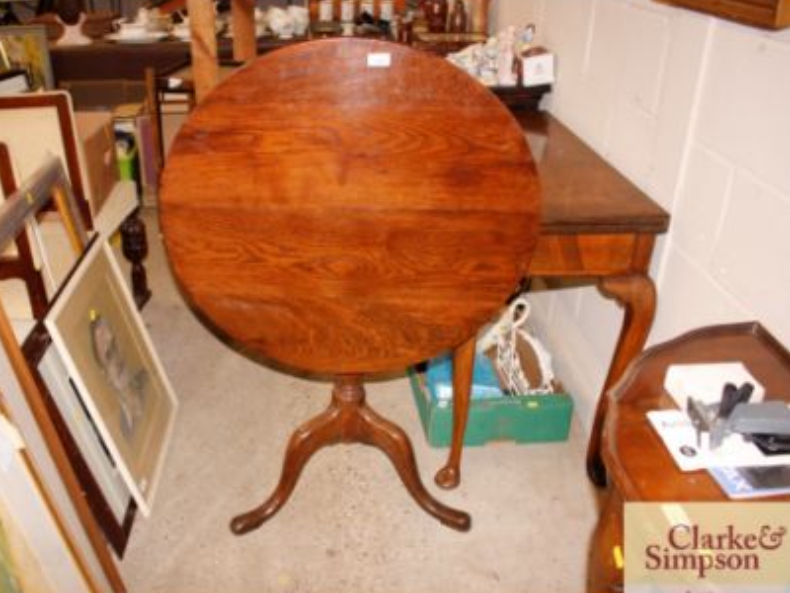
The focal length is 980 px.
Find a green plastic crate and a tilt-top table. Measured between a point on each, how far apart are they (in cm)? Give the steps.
Green plastic crate: at (496, 418), depth ≈ 244.4 cm
Tilt-top table: at (350, 228), depth ≈ 179.8 cm
Gap across the image ≈ 57.4 cm
Depth gap = 244.4 − 179.8 = 64.6 cm
Total distance = √(gap across the image² + depth gap²) = √(57.4² + 64.6²) = 86.4 cm
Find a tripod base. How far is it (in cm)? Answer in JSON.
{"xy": [348, 429], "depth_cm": 224.5}
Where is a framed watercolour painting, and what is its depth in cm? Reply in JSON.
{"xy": [115, 368], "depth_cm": 231.4}
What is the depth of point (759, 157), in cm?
176.9
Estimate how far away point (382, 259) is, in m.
1.82
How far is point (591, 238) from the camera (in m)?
1.99
